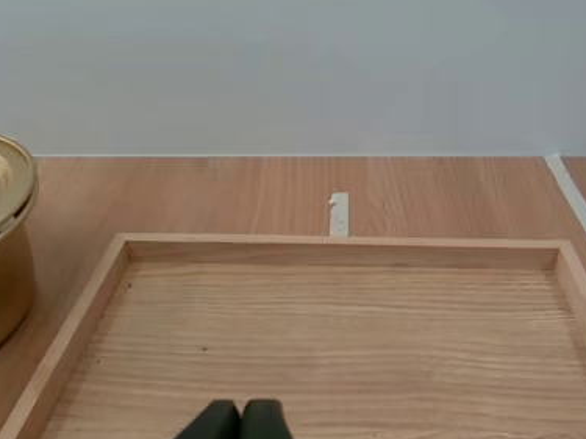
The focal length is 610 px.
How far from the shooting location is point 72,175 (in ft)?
1.568

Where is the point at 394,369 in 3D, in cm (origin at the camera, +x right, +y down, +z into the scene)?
(4.7, 7.0, 27.9)

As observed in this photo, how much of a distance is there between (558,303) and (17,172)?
291mm

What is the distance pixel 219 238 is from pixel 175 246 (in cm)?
2.6

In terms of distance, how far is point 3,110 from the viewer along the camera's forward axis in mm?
489

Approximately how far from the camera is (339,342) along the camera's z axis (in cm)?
29.6

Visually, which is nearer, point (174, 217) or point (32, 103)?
point (174, 217)

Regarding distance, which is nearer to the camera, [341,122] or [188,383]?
[188,383]

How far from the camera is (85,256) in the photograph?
38.4cm

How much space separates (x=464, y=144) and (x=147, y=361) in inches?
11.74

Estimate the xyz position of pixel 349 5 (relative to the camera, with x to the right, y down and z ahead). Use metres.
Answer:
(0.038, -0.145, 0.422)

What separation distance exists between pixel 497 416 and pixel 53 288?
0.255 metres

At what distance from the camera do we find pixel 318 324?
0.307 meters

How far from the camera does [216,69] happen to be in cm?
45.6

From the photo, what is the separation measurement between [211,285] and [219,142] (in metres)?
0.179

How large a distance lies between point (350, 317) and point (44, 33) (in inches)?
12.33

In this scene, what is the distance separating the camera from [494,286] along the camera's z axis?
32.5 cm

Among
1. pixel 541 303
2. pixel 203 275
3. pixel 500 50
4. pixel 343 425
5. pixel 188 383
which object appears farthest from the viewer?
pixel 500 50

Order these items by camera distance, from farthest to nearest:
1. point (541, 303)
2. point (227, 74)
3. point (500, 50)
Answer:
point (227, 74)
point (500, 50)
point (541, 303)

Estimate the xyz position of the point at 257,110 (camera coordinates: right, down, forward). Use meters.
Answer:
(-0.027, -0.082, 0.470)

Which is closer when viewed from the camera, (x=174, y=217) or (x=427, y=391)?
(x=427, y=391)

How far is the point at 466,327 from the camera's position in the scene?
0.300 metres

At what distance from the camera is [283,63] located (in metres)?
0.448
